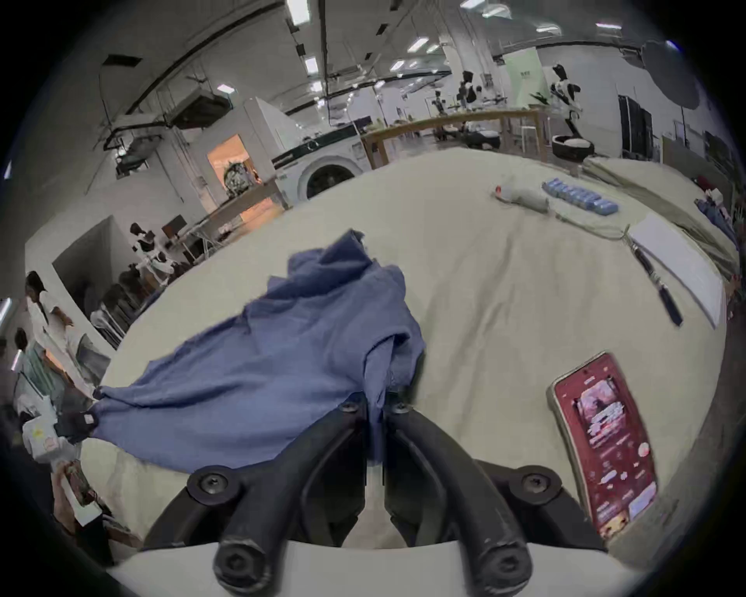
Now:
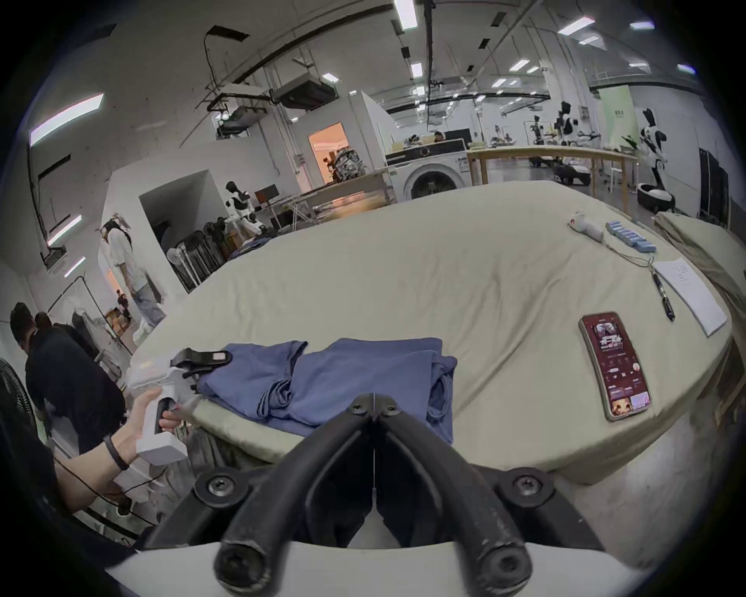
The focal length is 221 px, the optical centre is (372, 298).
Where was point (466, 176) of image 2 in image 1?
[364, 162]
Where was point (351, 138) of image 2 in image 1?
[250, 149]
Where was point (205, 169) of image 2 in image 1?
[109, 215]
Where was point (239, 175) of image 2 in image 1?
[143, 213]
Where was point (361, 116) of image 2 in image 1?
[258, 123]
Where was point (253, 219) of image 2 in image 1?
[163, 258]
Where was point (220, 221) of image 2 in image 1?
[131, 268]
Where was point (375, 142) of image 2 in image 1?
[275, 147]
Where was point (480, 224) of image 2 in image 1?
[372, 219]
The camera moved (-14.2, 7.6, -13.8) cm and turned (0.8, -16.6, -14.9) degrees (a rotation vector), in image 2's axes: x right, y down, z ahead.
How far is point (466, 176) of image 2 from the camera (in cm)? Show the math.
Match in image 1: (364, 162)
Lens distortion: too large to triangulate
Depth by eye ≈ 134.5 cm
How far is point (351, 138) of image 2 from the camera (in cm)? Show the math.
Match in image 1: (250, 149)
Lens distortion: too large to triangulate
Depth by eye ≈ 525.8 cm
